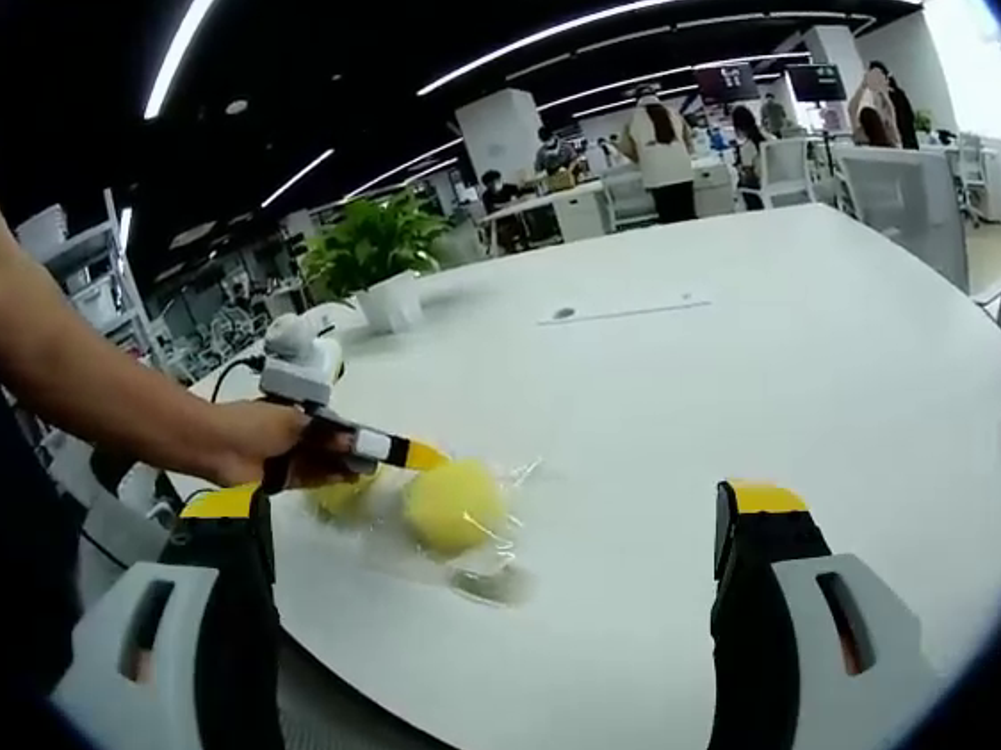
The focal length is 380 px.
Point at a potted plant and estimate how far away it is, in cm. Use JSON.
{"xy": [367, 259], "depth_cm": 80.1}
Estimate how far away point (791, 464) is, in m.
0.208
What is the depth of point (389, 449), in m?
0.305
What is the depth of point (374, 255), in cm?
81.0
